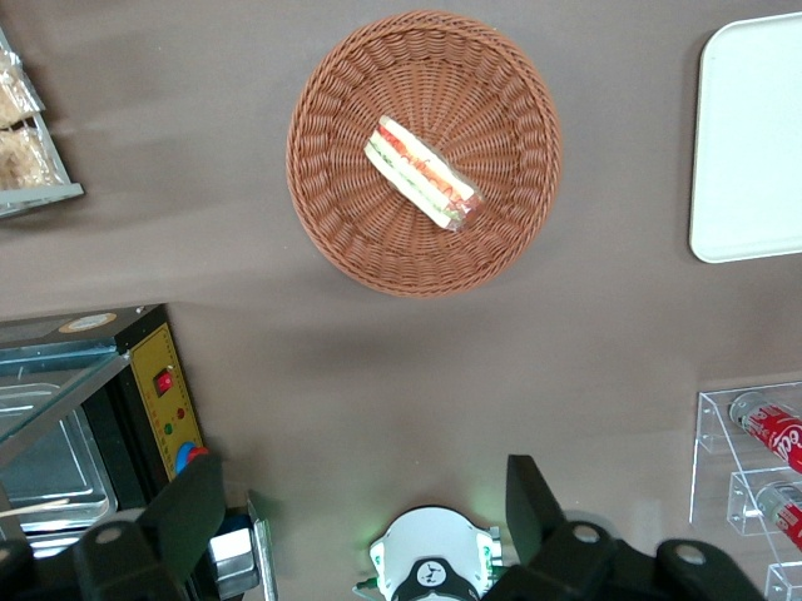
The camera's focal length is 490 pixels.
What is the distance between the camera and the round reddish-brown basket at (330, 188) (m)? It's about 0.564 meters away.
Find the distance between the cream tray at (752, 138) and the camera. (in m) Its depth is about 0.557 meters.
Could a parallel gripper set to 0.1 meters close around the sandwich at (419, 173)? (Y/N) Y
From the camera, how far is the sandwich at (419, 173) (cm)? It's roughly 48.0 centimeters from the lens.
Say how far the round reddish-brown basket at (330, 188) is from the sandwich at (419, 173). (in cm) That's roughly 13.1 centimeters.
